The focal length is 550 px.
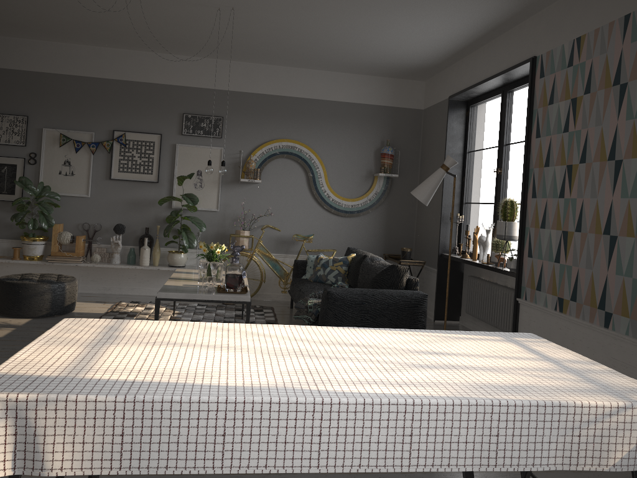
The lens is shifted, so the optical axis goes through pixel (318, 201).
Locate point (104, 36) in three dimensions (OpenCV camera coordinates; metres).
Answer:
(-2.42, -1.87, 6.24)

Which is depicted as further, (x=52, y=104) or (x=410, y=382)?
(x=52, y=104)

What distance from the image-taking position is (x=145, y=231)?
670cm

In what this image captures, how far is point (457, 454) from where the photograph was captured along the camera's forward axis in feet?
4.64

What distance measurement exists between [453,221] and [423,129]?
1.58 metres

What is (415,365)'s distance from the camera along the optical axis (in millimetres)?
1719

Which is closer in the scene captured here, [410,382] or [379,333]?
[410,382]

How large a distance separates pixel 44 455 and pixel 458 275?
5.62m

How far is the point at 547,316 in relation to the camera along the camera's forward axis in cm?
420

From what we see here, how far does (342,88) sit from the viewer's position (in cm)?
718

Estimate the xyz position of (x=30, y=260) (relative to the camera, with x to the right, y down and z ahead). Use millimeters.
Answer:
(-3317, 680, 6332)

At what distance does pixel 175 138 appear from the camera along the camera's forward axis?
6859 mm

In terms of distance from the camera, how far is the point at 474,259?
567cm

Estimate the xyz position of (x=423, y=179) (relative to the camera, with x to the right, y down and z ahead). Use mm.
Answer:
(1370, -283, 7149)

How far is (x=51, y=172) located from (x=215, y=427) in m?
6.14

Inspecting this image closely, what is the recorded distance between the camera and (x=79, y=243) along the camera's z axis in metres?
6.44

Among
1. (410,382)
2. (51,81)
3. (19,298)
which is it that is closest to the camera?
(410,382)

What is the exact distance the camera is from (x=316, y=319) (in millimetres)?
4610

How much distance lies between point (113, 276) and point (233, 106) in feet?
8.44

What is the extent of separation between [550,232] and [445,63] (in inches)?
112

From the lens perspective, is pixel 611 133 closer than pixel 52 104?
Yes

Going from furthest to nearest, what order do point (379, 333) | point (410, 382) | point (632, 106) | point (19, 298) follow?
point (19, 298) → point (632, 106) → point (379, 333) → point (410, 382)

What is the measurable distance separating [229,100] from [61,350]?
562cm
